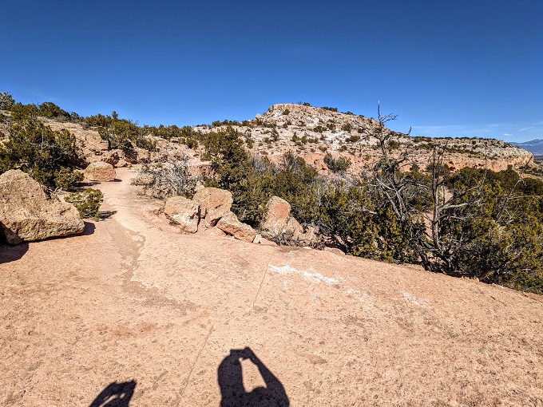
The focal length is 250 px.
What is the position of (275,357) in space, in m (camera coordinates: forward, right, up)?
(3.08, 0.06, -1.94)

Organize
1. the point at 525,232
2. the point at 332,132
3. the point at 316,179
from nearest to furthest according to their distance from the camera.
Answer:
the point at 525,232 → the point at 316,179 → the point at 332,132

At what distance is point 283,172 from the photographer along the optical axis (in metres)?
19.5

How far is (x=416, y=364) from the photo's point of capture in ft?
9.73

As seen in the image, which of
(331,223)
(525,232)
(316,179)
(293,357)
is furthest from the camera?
(316,179)

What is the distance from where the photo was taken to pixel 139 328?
3477mm

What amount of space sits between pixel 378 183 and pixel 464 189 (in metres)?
2.35

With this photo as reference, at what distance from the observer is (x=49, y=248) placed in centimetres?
534

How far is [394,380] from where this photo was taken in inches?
109

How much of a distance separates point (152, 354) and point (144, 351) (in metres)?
0.13

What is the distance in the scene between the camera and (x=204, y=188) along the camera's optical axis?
10508mm

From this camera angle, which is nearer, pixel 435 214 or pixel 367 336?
pixel 367 336

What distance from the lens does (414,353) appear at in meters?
3.13

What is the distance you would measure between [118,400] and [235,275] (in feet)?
8.83

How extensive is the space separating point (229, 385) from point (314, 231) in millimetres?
8493

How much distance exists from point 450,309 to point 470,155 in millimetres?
37929

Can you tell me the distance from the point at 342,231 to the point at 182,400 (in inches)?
293

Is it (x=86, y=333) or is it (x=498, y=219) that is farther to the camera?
(x=498, y=219)

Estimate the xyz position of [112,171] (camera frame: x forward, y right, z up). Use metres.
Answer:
(15.28, -9.93, 2.02)

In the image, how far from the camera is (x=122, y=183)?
14648 mm

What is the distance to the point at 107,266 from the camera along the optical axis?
507 cm

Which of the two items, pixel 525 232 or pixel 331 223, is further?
pixel 331 223

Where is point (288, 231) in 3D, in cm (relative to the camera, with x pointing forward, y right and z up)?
(1018, 71, -118)
